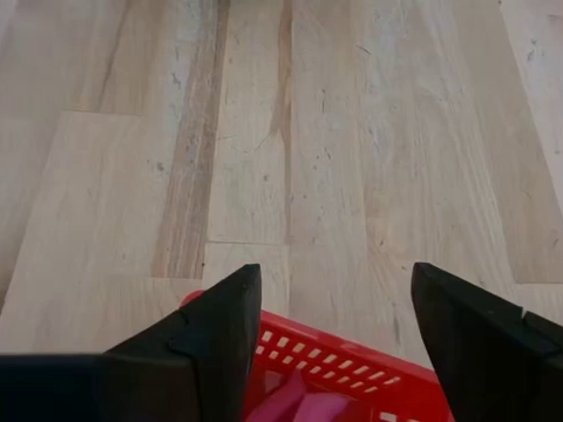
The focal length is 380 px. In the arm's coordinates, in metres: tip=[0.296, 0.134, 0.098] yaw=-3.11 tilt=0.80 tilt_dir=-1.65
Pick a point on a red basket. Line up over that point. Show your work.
Red basket: pixel (393, 387)
Where the gripper would land: (298, 328)
Error right in the image ≈ 0.036 m
Error up in the image ≈ -0.028 m
Image right, in the arm's axes = (cos(yaw), sin(yaw)) = (cos(-3.11), sin(-3.11)) = (-1.000, -0.032)
Image up, in the arm's axes = (-sin(yaw), cos(yaw)) = (0.032, -1.000)
Move = error right · image right + error up · image up = 0.036 · (-1.000, -0.032) + (-0.028) · (0.032, -1.000) = (-0.037, 0.027) m
Goal = tip + move = (0.296, 0.134) + (-0.037, 0.027) = (0.259, 0.161) m
Length of the move = √((-0.037)² + 0.027²) = 0.046 m
Lined up before the move (within 0.02 m)? 0.046 ≥ 0.02, so no
